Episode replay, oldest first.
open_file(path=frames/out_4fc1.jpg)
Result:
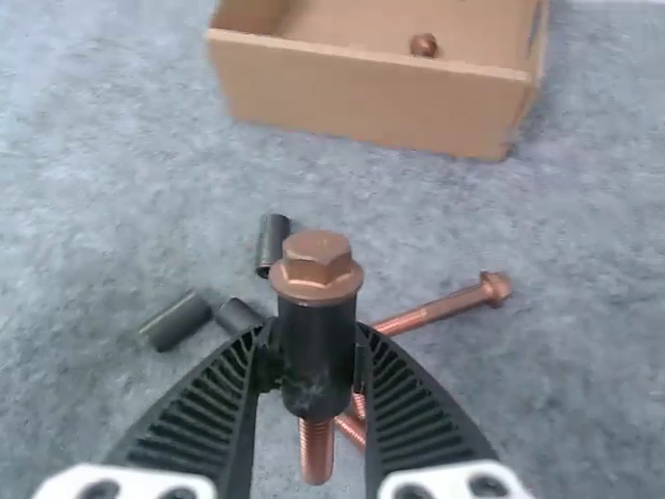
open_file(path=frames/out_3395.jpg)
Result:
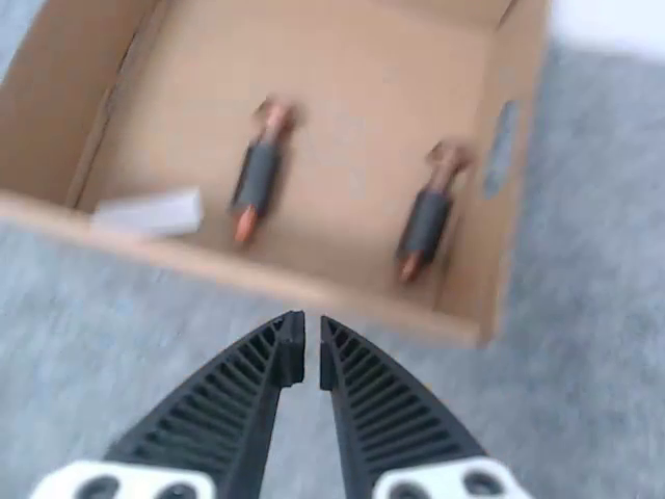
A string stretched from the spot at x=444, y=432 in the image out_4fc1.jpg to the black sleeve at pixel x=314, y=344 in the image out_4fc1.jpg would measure 3.7 centimeters.
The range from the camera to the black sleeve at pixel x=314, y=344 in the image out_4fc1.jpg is 11.3 centimeters.
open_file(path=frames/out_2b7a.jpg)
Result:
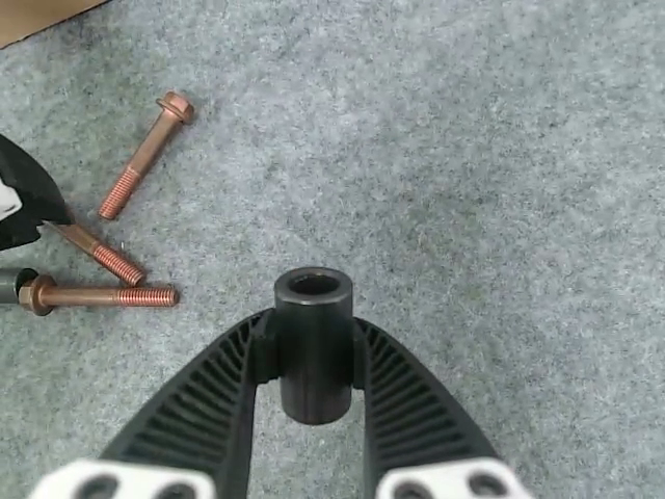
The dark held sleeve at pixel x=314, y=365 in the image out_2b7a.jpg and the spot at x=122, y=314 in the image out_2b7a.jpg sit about 16.1 centimeters from each other.
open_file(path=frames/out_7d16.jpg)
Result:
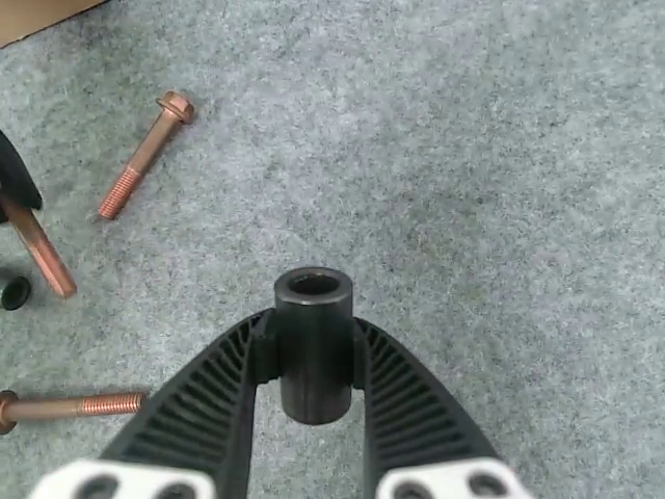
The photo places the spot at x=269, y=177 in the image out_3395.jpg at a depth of 22.5 centimeters.
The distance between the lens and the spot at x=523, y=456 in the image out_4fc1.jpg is 21.7 centimeters.
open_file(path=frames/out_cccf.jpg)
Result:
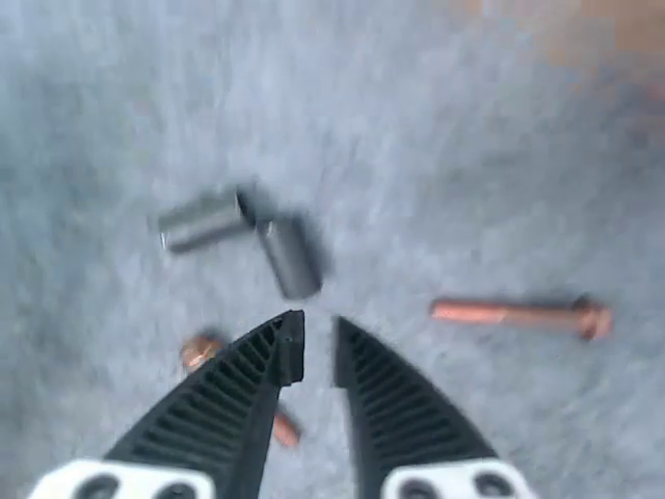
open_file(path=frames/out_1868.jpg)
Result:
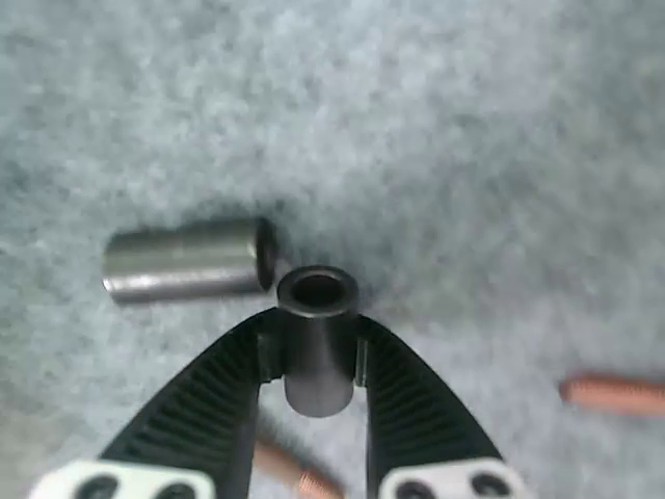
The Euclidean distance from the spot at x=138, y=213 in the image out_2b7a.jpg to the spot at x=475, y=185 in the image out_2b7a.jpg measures 17.8 centimeters.
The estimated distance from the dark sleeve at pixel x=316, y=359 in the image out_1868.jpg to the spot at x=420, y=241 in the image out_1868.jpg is 3.7 centimeters.
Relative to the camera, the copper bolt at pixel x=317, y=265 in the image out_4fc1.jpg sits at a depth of 10.3 centimeters.
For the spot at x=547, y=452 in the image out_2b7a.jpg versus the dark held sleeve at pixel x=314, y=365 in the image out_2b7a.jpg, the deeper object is the spot at x=547, y=452 in the image out_2b7a.jpg.
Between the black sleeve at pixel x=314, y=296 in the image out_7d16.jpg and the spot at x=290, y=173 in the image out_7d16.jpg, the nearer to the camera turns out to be the black sleeve at pixel x=314, y=296 in the image out_7d16.jpg.
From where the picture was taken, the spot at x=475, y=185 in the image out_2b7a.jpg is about 24.0 centimeters away.
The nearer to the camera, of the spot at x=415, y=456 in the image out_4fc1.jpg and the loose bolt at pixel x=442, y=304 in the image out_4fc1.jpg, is the spot at x=415, y=456 in the image out_4fc1.jpg.
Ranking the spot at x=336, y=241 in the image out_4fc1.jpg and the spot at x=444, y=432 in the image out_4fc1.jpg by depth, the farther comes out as the spot at x=336, y=241 in the image out_4fc1.jpg.
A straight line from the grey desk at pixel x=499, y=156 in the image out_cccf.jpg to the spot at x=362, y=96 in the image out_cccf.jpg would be 6.1 centimeters long.
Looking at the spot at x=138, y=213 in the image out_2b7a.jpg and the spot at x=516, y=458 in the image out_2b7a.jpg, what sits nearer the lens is the spot at x=516, y=458 in the image out_2b7a.jpg.
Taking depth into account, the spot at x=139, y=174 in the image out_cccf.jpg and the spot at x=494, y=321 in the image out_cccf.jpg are 16.2 centimeters apart.
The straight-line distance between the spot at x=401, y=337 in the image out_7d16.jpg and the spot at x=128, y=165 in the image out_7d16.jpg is 16.7 centimeters.
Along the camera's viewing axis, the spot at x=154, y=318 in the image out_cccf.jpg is 21.2 centimeters out.
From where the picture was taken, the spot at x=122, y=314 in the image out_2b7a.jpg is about 24.0 centimeters away.
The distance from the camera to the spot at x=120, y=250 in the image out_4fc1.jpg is 28.1 centimeters.
